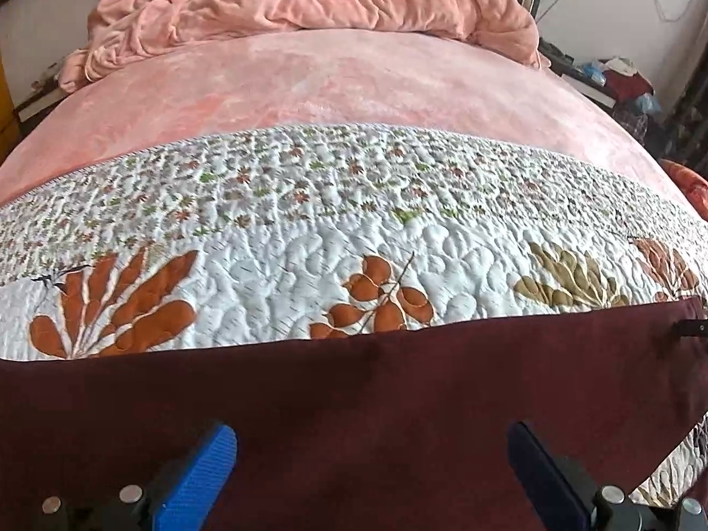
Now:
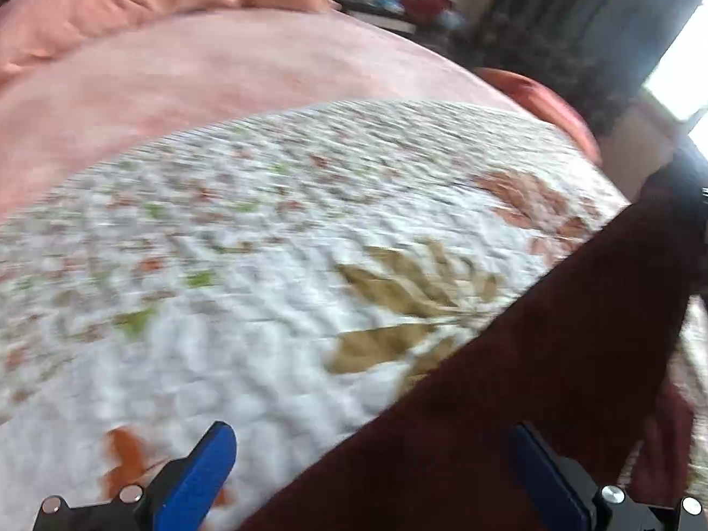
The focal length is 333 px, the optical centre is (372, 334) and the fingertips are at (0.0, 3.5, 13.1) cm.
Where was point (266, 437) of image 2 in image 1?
[468, 299]
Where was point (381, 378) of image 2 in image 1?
[540, 309]
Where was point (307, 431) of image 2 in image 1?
[492, 308]
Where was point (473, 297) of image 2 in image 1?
[607, 301]
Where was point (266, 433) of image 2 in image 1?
[469, 298]
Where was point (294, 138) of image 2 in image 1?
[514, 163]
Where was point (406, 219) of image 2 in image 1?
[578, 238]
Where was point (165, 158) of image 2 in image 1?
[429, 141]
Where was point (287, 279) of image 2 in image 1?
[500, 234]
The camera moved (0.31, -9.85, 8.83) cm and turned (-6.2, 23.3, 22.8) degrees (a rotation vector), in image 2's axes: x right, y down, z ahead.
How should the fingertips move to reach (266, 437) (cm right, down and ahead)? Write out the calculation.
Match in image 1: (468, 299)
Lens distortion: small
Corrected for the turn = (468, 299) rotated by (6.2, -23.3, -22.8) degrees = (306, 256)
Parallax in y = 256 - 437 = -181 px
Pixels from centre = 256 - 334 = -78 px
Depth = (focal length * move down - pixels from centre * move ahead) / parallax = (333 * (-9.85) - (-78) * 8.83) / (-181) = (-3280.05 - (-688.74)) / (-181) = -2591.31 / (-181) = 14.3 cm
Right of the camera ~ -4.9 cm
Down from the camera ~ 4.8 cm
Offset = (right, down, depth) - fingertips = (-4.9, 4.8, 14.3) - (0.0, 3.5, 13.1) = (-4.9, 1.3, 1.2) cm
Between the fingers? maybe
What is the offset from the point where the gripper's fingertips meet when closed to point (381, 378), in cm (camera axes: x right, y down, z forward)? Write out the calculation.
Match in image 1: (540, 309)
Lens distortion: too large to triangulate
Estimated depth ~ 16.9 cm
Right of the camera = (x - centre x) * depth / focal length = (381 - 372) * 16.9 / 333 = 0.5 cm
Down from the camera = (y - centre y) * depth / focal length = (378 - 334) * 16.9 / 333 = 2.2 cm
Offset = (right, down, depth) - fingertips = (0.5, 2.2, 16.9) - (0.0, 3.5, 13.1) = (0.5, -1.3, 3.8) cm
Between the fingers? no
